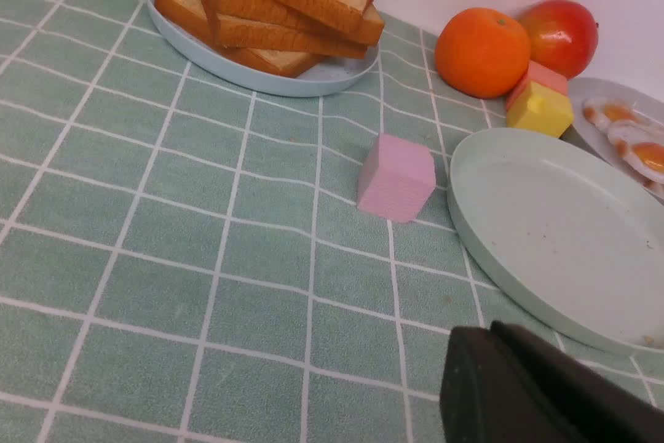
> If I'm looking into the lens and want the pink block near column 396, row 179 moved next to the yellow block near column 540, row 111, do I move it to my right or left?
left
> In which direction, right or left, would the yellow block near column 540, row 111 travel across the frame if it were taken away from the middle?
right
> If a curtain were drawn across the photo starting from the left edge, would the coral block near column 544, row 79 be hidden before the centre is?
no
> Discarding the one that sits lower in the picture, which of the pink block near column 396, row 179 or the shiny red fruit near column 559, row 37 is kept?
the shiny red fruit
